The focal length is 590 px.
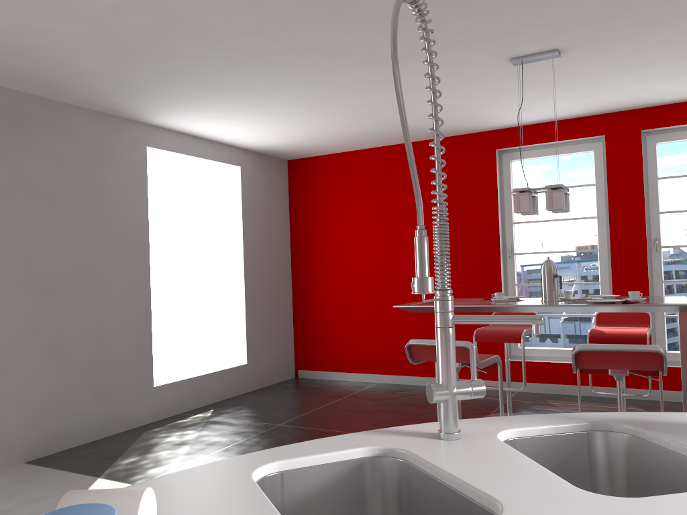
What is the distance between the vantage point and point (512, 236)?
19.6 feet

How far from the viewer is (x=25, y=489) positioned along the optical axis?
3.57 metres

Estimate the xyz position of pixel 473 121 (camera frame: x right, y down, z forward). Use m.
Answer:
(1.23, -1.28, 5.59)

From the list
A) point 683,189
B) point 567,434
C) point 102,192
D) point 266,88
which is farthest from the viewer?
point 683,189

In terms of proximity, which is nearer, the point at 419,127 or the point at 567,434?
the point at 567,434

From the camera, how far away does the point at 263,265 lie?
6630 mm

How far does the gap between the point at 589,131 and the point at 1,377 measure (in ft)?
17.1

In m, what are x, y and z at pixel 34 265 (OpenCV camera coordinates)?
(-2.20, 0.06, 4.24)

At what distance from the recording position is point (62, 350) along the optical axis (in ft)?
14.5

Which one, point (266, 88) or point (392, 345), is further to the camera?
point (392, 345)

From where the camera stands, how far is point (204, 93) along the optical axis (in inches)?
174

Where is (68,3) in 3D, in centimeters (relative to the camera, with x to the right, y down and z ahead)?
(-134, -124, 290)

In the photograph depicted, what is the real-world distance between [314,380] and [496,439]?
5.74 metres

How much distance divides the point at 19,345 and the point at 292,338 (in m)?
3.41

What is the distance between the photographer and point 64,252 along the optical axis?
446cm

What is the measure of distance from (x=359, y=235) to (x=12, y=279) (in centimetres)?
359

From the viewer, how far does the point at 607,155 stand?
5.45 meters

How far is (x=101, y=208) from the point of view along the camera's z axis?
4.77 m

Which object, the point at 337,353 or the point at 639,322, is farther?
the point at 337,353

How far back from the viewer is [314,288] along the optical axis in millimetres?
6955

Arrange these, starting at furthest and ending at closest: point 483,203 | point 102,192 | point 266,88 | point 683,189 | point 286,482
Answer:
point 483,203 > point 683,189 > point 102,192 > point 266,88 > point 286,482

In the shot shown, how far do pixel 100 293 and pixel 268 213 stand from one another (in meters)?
2.42

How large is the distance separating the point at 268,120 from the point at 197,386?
2.57 meters
